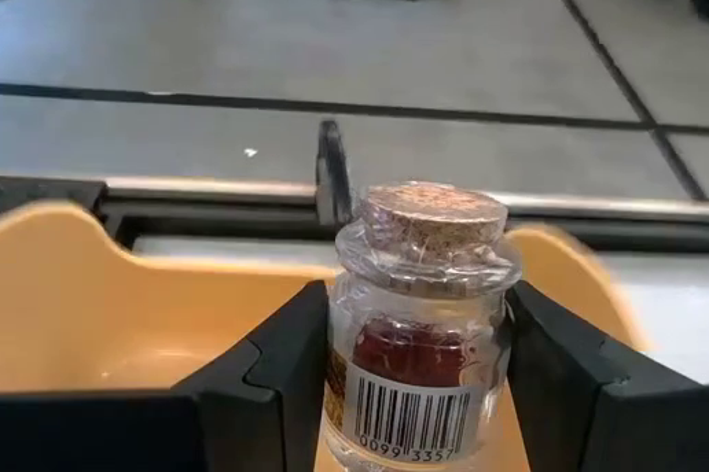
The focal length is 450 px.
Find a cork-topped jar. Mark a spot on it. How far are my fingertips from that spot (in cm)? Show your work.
Where the fingertips would meet: at (412, 306), depth ~ 11.0 cm
Cork-topped jar: at (417, 327), depth ~ 7.7 cm
Ahead = object depth - fingertip depth = 7.7 - 11.0 = -3.3 cm
Right of the fingertips ~ -0.2 cm
Down from the fingertips ~ -0.2 cm
Total distance = sqrt(ahead**2 + right**2 + down**2) = sqrt((-3.3)**2 + (-0.2)**2 + (-0.2)**2) = 3.3 cm
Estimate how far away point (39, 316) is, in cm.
14.4
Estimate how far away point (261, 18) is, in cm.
217.7
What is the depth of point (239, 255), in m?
0.23
